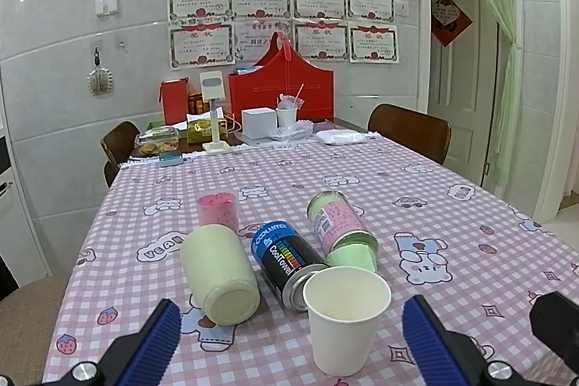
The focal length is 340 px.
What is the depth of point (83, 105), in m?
1.19
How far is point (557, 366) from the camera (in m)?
0.29
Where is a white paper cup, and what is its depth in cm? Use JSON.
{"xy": [349, 299], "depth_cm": 30.2}
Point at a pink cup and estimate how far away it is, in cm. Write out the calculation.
Pixel: (218, 208)
Edge pixels: (198, 212), (238, 212)
Apparent size = 238 − 198 = 40 px
Actual size ≈ 5.9 cm
Distance from the camera = focal length × actual size ÷ apparent size = 340 × 5.9 ÷ 40 = 50.2 cm
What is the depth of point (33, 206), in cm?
127.4
